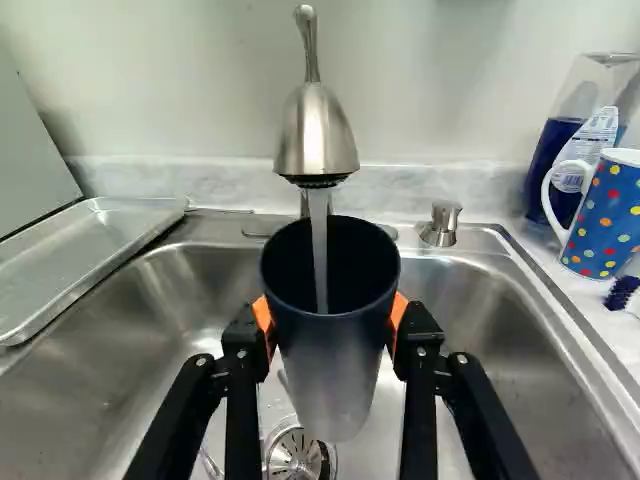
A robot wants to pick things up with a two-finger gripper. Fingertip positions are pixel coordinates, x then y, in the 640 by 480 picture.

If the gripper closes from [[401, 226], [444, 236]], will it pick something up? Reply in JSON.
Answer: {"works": false, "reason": "misses"}

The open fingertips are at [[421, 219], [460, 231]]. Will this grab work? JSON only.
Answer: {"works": true}

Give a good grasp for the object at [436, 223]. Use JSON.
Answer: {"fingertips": [[422, 216], [464, 225]]}

